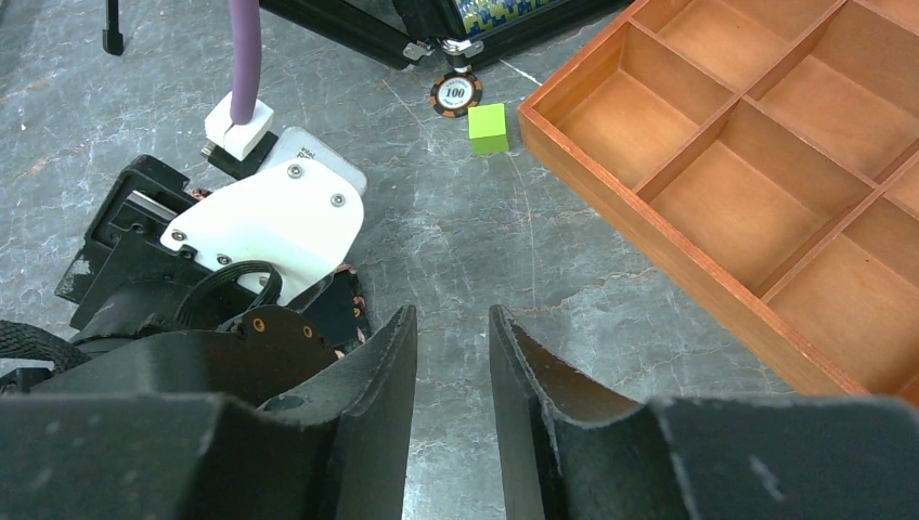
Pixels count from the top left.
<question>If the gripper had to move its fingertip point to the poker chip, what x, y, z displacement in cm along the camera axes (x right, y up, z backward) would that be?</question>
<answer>(0.2, 14.9, -20.6)</answer>
